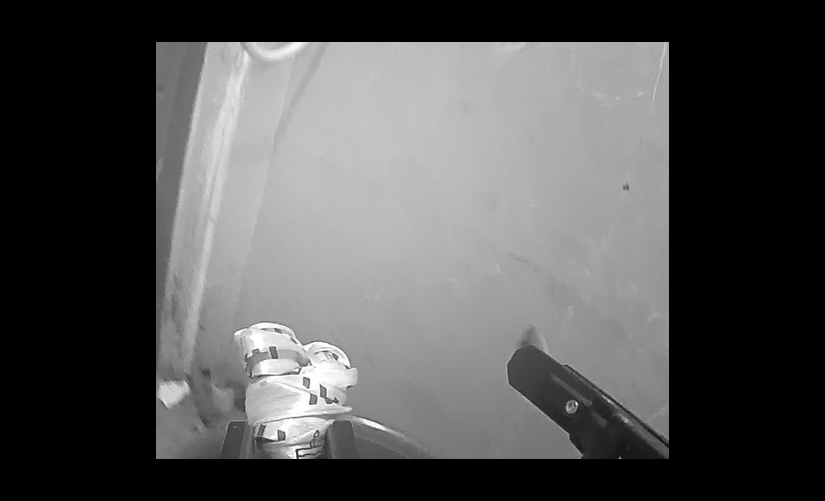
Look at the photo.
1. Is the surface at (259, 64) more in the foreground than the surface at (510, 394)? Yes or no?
no
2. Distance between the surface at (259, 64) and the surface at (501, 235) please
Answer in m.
approximately 0.506 meters
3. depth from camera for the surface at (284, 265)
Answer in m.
approximately 0.829 meters
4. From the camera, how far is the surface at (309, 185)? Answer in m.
approximately 0.783 meters
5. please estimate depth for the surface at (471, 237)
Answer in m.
approximately 0.622 meters
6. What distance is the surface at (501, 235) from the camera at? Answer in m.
approximately 0.598 meters
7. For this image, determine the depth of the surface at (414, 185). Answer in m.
approximately 0.666 meters
